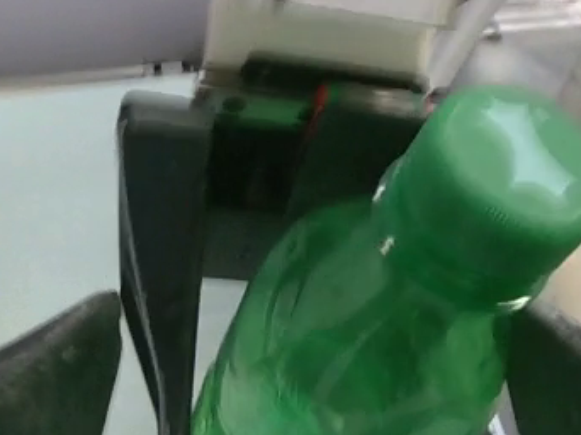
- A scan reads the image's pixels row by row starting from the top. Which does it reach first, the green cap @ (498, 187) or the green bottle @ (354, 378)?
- The green cap
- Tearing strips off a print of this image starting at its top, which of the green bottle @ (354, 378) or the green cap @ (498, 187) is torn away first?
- The green cap
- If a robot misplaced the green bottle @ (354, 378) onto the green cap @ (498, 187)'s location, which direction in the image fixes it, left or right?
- Left
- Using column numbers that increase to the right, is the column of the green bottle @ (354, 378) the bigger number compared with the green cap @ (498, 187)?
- No
